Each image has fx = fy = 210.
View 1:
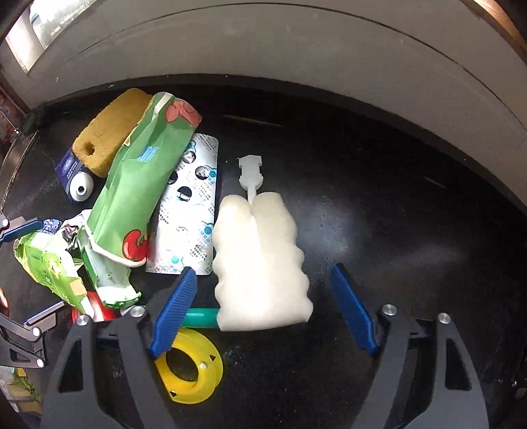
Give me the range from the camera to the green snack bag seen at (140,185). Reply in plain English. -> The green snack bag seen at (140,185) sits about 115 millimetres away.
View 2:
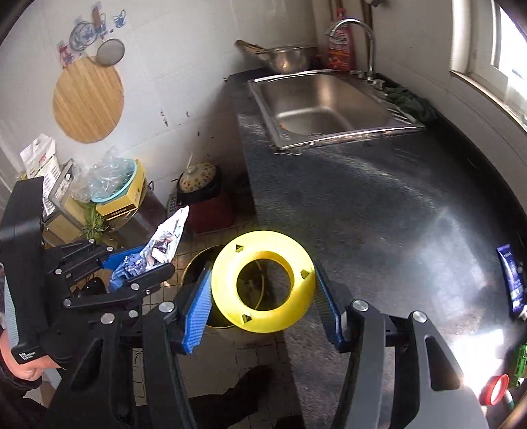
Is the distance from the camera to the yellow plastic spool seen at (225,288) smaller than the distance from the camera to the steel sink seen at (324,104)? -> Yes
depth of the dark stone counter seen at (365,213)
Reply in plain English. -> Maybe 281 millimetres.
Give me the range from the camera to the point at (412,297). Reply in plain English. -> 198 millimetres from the camera.
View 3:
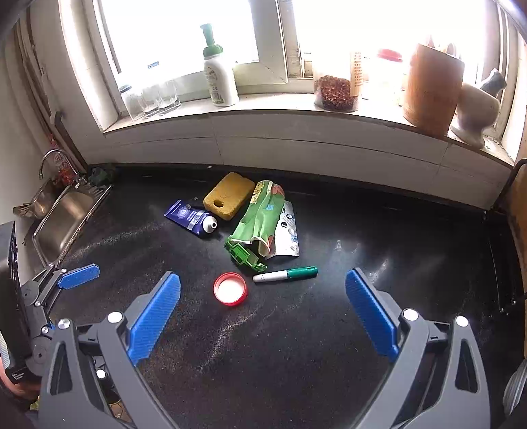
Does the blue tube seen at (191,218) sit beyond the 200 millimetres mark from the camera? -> Yes
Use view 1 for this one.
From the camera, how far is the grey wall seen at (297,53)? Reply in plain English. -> That's 123 millimetres.
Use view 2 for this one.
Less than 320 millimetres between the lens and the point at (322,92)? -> No
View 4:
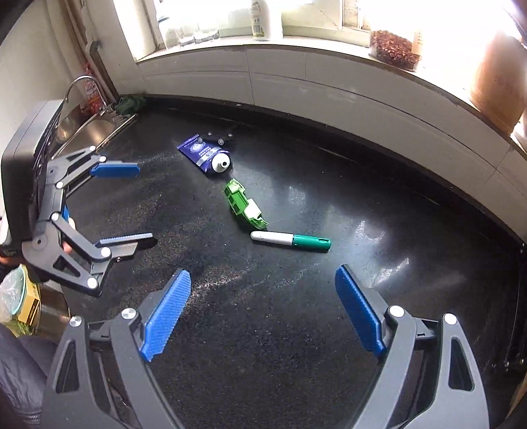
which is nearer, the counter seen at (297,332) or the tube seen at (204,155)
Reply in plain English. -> I'd say the counter.
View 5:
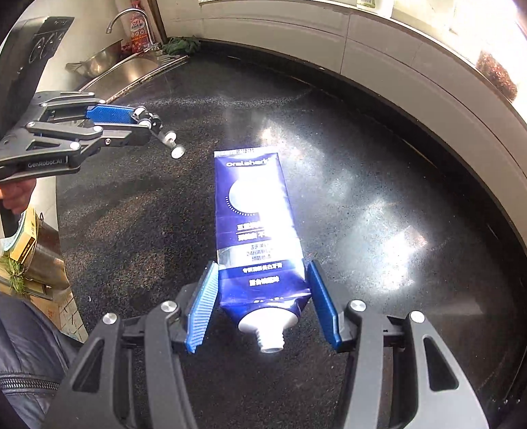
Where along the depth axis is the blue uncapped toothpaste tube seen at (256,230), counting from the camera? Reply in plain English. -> Roughly 127 millimetres from the viewpoint.
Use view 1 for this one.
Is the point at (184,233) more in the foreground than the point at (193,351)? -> No
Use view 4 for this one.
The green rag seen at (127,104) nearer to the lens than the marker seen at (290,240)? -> No
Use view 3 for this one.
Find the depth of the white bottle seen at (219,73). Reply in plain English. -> 307 millimetres.
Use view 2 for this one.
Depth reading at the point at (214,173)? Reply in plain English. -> Approximately 1091 millimetres.
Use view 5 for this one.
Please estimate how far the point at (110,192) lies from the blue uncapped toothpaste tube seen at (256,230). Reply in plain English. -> Best guess: 246 millimetres.
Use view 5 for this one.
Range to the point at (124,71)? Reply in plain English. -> Somewhere near 609 millimetres.
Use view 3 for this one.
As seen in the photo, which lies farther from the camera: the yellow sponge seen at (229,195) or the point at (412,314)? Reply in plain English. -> The yellow sponge seen at (229,195), by depth.
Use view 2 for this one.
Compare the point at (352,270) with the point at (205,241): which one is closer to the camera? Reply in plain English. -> The point at (352,270) is closer to the camera.
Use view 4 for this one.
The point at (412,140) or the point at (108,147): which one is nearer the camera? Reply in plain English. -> The closer one is the point at (412,140).
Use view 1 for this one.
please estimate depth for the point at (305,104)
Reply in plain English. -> Maybe 154 millimetres.
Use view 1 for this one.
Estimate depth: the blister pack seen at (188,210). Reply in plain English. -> 142 millimetres.
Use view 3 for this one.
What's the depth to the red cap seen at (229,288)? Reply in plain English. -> Somewhere near 312 millimetres.
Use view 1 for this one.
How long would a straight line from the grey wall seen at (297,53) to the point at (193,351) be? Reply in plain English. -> Looks like 220 millimetres.
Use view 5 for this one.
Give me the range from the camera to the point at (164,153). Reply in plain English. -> Maybe 265 millimetres.
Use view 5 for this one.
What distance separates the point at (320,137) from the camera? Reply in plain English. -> I'd estimate 266 millimetres.
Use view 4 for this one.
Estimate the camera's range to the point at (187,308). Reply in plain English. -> I'd estimate 227 millimetres.
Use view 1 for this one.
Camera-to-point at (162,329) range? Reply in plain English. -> Approximately 67 millimetres.
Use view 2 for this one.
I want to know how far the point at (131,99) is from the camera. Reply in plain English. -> Around 766 millimetres.
